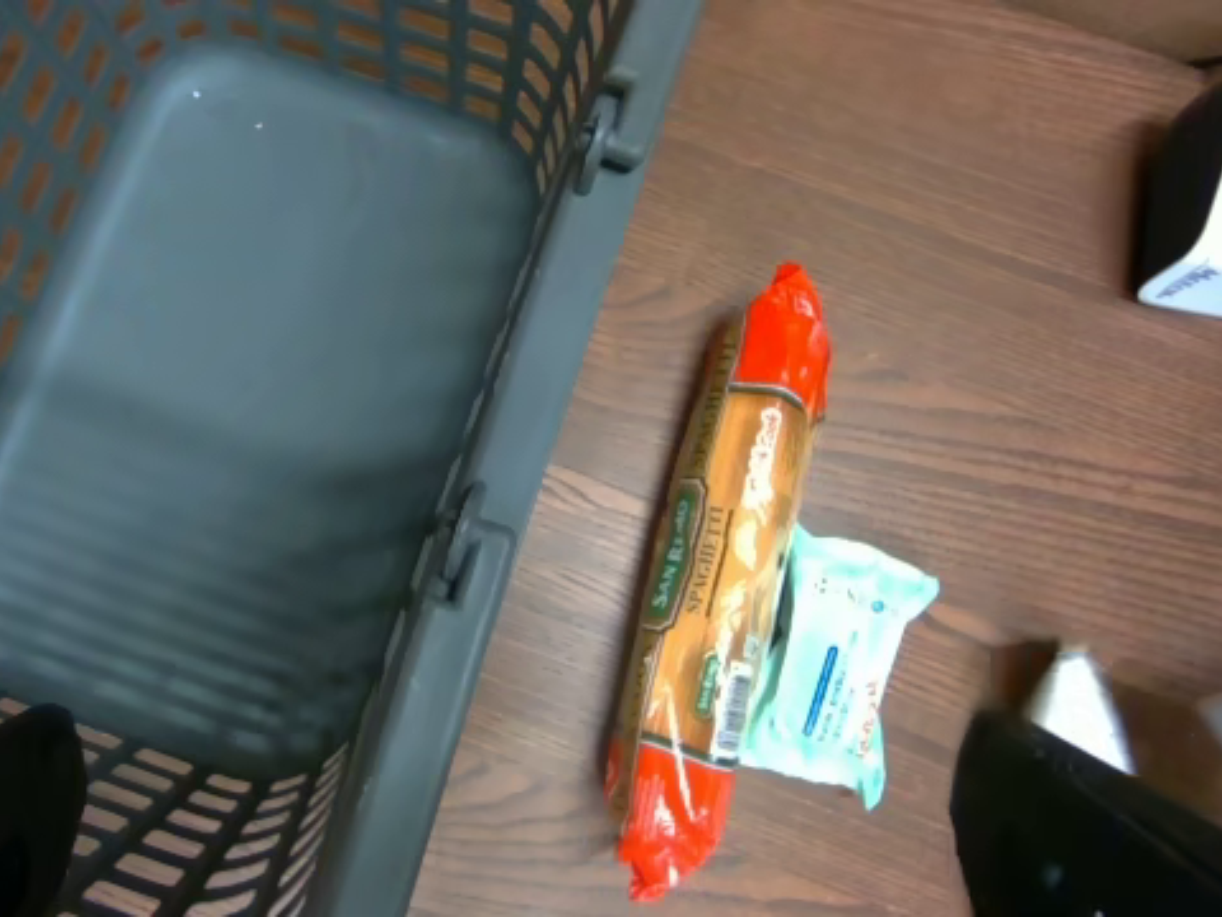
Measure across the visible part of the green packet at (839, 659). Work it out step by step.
Actual span ~ 12.2 cm
Opposite edges: (807, 778), (870, 547)
Span in pixels = sqrt((870 - 807)**2 + (778 - 547)**2) = 239 px
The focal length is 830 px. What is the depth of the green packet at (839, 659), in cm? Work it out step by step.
Depth = focal length * actual span / span in pixels = 830 * 12.2 / 239 = 42.4 cm
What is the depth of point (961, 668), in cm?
45.2
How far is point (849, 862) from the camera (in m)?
0.434
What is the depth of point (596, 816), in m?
0.431
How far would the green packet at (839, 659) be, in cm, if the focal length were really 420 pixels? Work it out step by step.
Depth = focal length * actual span / span in pixels = 420 * 12.2 / 239 = 21.4 cm
